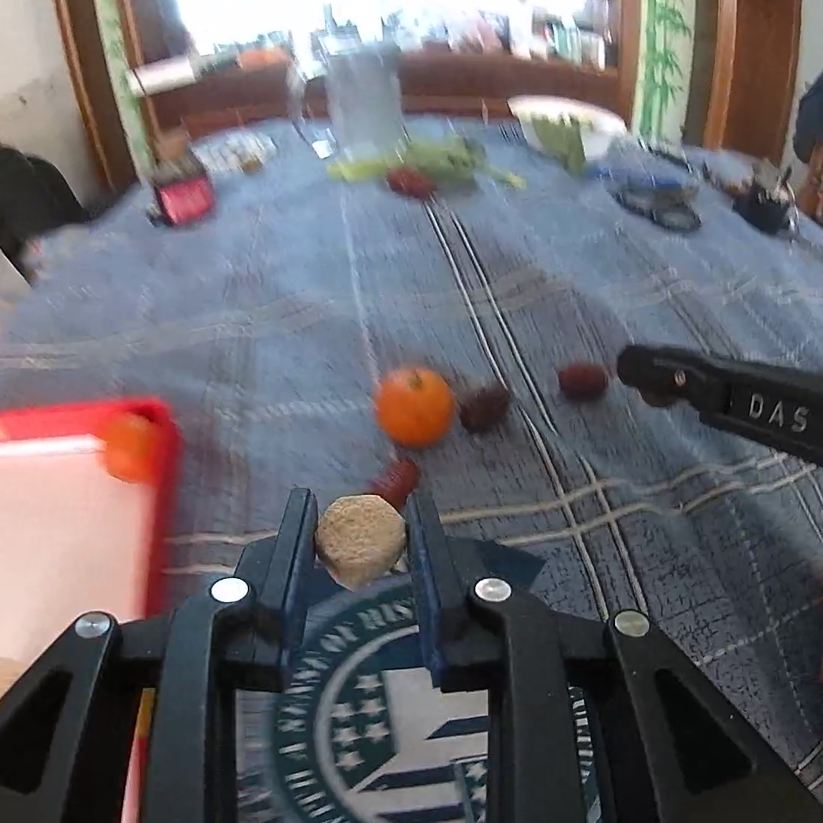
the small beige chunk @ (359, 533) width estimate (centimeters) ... 2
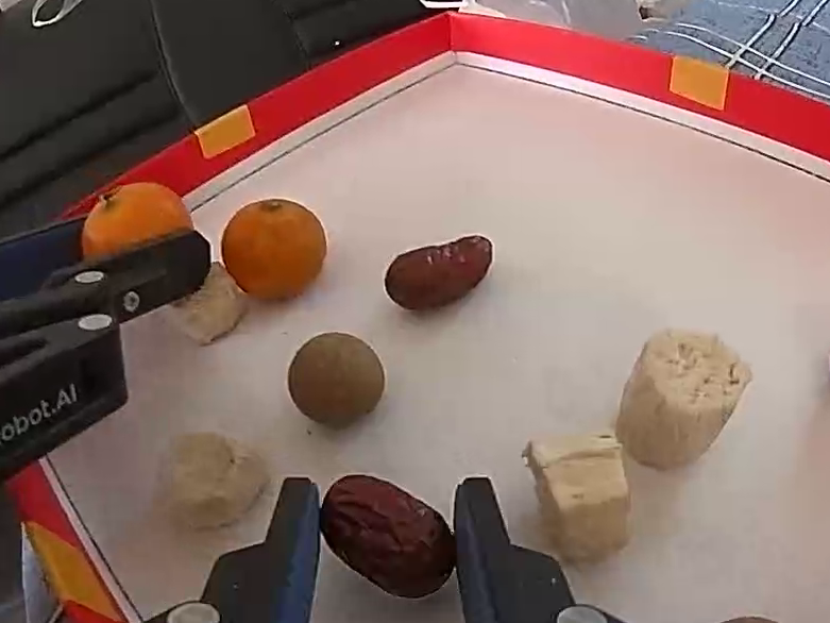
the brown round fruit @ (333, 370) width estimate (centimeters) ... 2
